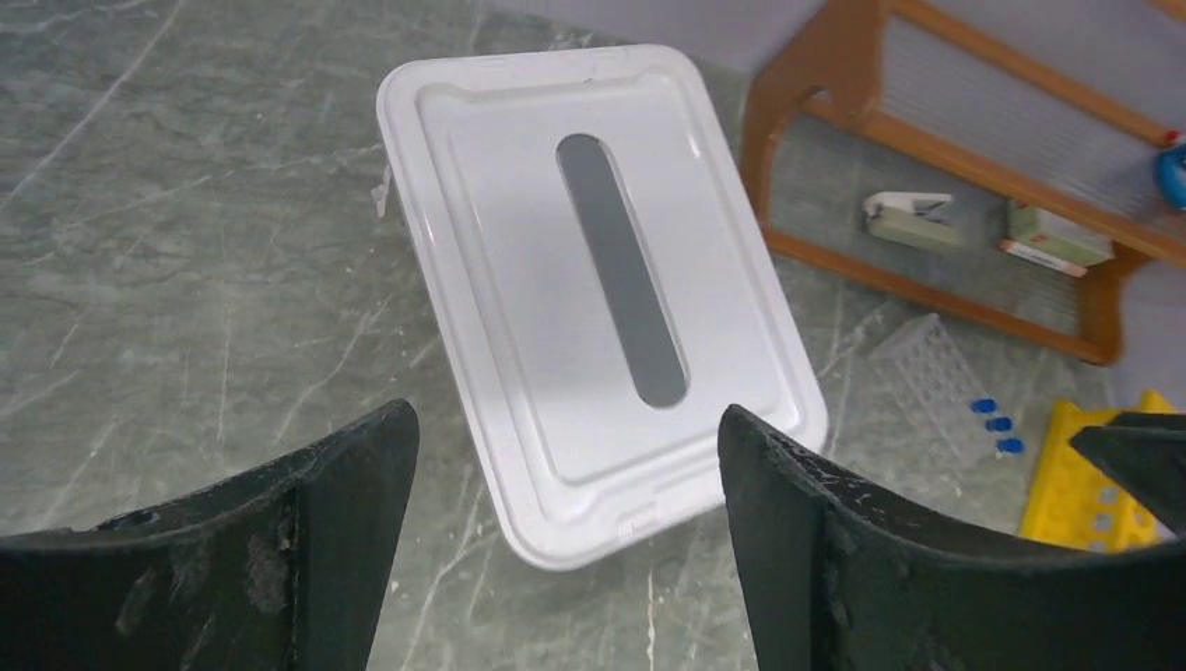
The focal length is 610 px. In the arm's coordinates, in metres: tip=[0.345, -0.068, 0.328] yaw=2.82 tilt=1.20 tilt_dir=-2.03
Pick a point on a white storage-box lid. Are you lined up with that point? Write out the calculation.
White storage-box lid: pixel (607, 297)
Going straight down, the gripper lands at: (432, 480)
Offset right in the picture ~ 0.072 m
Offset up in the picture ~ 0.095 m
Picture right, in the arm's axes = (cos(yaw), sin(yaw)) = (cos(2.82), sin(2.82)) = (-0.949, 0.316)
Picture up, in the arm's axes = (-sin(yaw), cos(yaw)) = (-0.316, -0.949)
Move = offset right * picture right + offset up * picture up = 0.072 * (-0.949, 0.316) + 0.095 * (-0.316, -0.949) = (-0.098, -0.067) m
Goal = tip + move = (0.345, -0.068) + (-0.098, -0.067) = (0.247, -0.135) m
Distance to move = sqrt((-0.098)**2 + (-0.067)**2) = 0.119 m
Lined up (within 0.02 m)? 0.119 >= 0.02, so no
